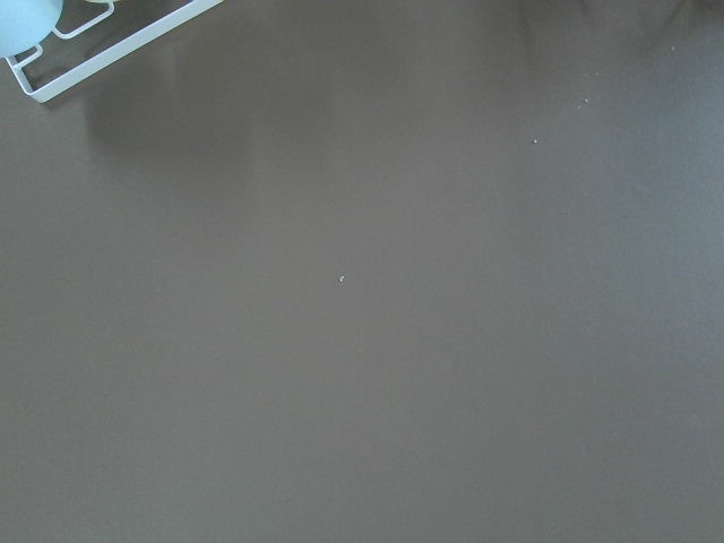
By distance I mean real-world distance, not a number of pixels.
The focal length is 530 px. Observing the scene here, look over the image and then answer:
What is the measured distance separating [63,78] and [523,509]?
1.481 ft

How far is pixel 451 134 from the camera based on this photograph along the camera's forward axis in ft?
1.264

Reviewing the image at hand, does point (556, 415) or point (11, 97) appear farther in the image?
point (11, 97)

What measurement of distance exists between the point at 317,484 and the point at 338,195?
204mm

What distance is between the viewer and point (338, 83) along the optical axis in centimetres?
39.0

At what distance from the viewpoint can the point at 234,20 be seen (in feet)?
1.299

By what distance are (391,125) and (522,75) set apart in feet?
0.339

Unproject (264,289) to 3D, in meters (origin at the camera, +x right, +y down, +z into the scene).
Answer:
(-0.070, 0.010, 0.376)

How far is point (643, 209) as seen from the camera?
0.377 meters

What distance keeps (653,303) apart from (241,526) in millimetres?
326

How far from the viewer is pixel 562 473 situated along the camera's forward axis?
360 mm

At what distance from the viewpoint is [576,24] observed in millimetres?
392

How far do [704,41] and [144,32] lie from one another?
0.416 m

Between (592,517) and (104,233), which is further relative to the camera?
(104,233)

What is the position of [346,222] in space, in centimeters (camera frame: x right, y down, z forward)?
(-1.1, -3.8, 38.0)

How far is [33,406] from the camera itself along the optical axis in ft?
1.217

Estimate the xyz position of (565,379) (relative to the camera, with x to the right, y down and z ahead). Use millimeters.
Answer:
(141, 73, 366)

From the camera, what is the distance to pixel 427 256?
0.377 m

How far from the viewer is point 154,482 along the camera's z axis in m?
0.365

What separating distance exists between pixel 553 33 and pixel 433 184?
147mm
